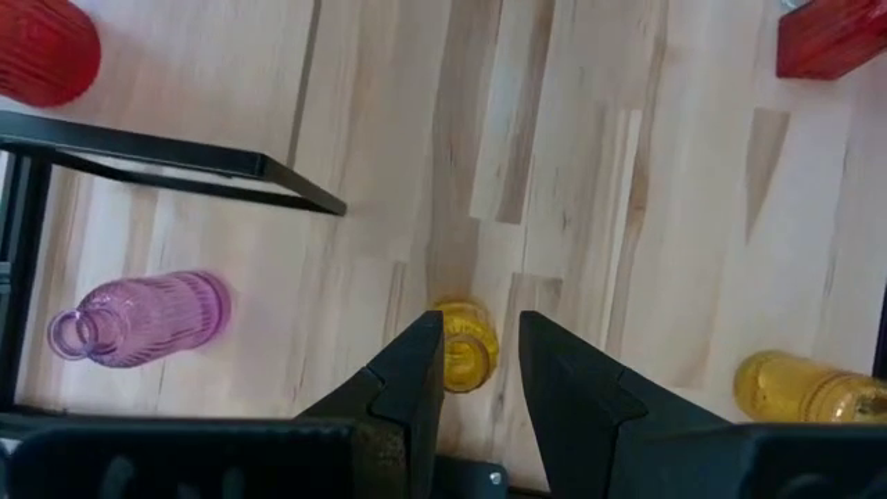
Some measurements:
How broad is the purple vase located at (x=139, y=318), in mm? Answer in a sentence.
The span of the purple vase located at (x=139, y=318) from edge to edge is 59 millimeters.
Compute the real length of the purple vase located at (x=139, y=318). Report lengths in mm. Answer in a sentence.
The estimate for the length of the purple vase located at (x=139, y=318) is 130 millimeters.
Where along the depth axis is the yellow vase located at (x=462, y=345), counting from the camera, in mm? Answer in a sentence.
Seen from the camera, the yellow vase located at (x=462, y=345) lies at a depth of 278 millimeters.
